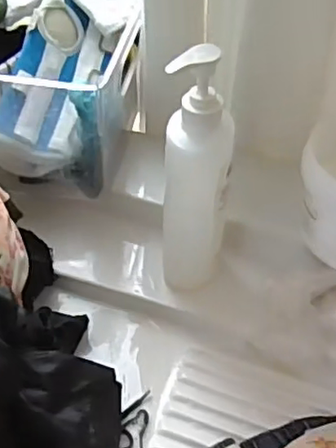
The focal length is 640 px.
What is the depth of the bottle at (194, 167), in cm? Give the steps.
Edges: (200, 44), (194, 290)
Physical span ≈ 20.5 cm
Span in pixels = √((200 - 194)² + (290 - 44)²) = 246 px
Depth = focal length · physical span / span in pixels = 640 · 20.5 / 246 = 53.3 cm
